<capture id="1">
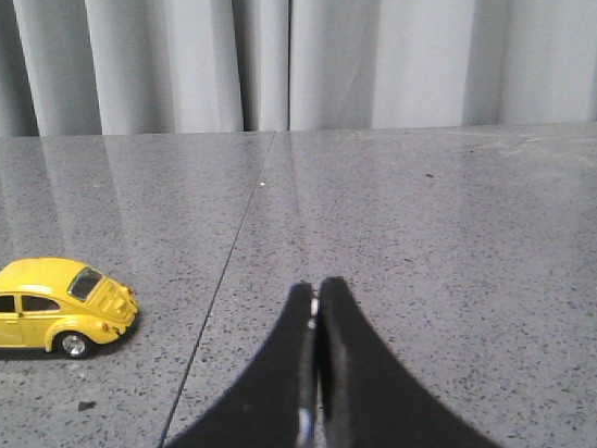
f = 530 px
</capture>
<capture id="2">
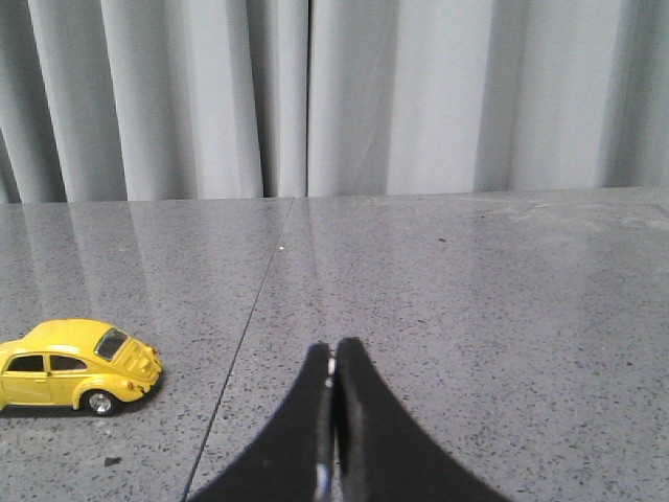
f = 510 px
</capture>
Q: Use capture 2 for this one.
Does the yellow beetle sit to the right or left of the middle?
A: left
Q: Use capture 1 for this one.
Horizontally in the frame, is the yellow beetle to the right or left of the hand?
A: left
